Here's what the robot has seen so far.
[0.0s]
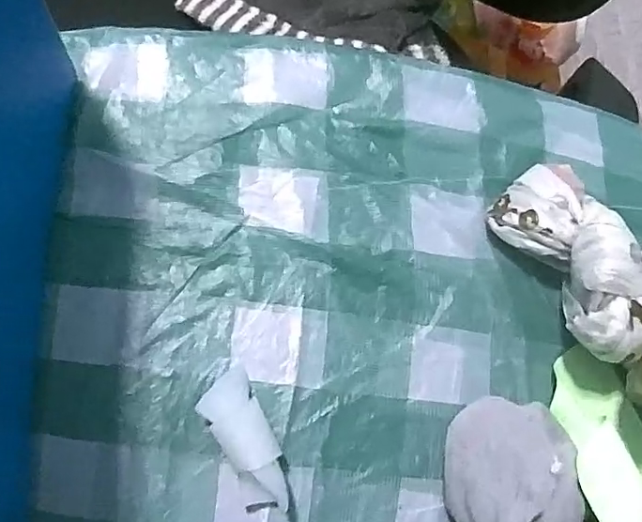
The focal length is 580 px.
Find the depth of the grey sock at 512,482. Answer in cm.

17.8 centimeters

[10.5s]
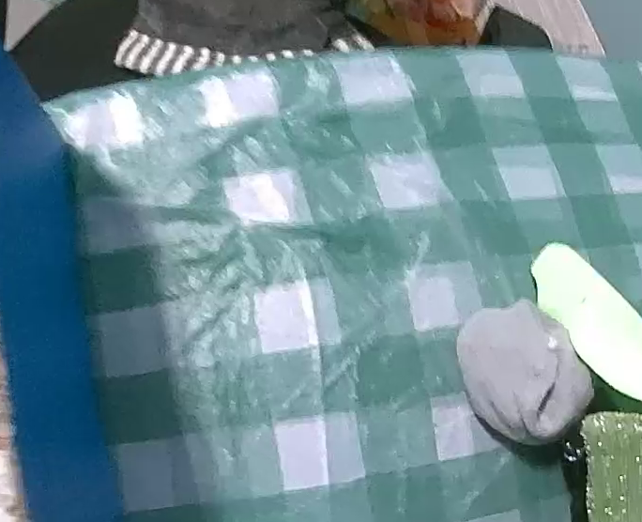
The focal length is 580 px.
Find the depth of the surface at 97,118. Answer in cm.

27.7 centimeters

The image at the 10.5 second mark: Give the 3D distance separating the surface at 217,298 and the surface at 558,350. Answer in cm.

14.8 centimeters

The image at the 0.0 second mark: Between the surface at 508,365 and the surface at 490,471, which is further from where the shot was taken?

the surface at 508,365

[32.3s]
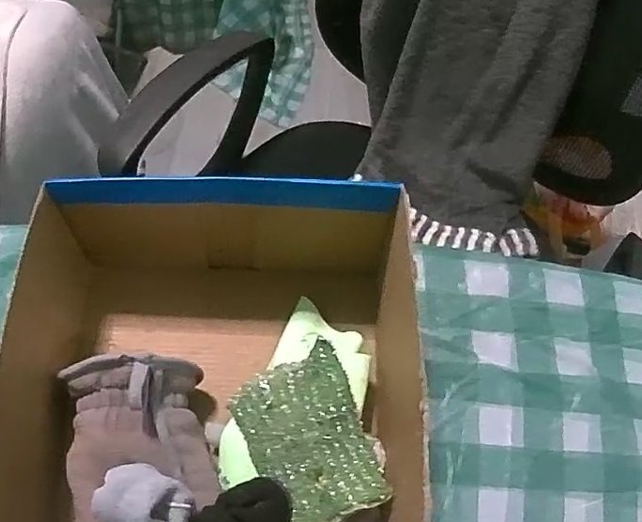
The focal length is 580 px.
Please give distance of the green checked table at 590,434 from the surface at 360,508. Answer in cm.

21.3 centimeters

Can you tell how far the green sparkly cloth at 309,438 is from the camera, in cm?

31.9 centimeters

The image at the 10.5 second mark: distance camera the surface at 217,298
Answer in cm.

25.4 centimeters

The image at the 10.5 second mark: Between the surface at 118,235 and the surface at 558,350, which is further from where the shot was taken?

the surface at 118,235

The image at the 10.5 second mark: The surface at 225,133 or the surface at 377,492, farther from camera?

the surface at 225,133

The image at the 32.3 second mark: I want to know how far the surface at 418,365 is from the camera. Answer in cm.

29.0 centimeters

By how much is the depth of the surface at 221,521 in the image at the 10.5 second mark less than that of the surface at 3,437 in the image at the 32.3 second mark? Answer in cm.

4.7 centimeters

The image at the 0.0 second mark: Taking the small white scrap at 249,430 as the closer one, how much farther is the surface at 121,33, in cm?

5.1 centimeters

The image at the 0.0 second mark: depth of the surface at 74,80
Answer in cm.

22.3 centimeters

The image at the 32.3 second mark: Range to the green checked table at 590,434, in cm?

39.4 centimeters

